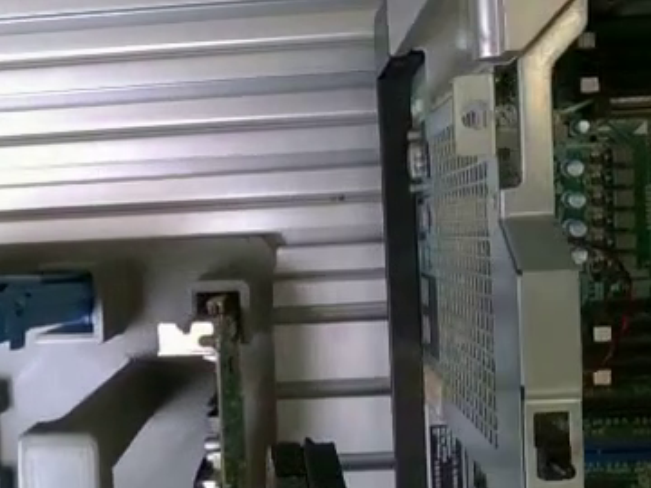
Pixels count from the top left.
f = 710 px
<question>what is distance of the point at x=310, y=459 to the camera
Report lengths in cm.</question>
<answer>Its depth is about 14.7 cm.</answer>
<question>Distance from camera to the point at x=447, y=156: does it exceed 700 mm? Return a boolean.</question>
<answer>false</answer>
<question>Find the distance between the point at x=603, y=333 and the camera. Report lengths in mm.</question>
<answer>The point at x=603, y=333 sits about 342 mm away.</answer>
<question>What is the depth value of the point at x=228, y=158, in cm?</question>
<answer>Estimated at 36.8 cm.</answer>
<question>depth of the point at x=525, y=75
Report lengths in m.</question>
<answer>Roughly 0.220 m from the viewpoint.</answer>
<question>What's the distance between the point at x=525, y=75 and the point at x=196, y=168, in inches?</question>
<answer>Close to 7.7 in.</answer>
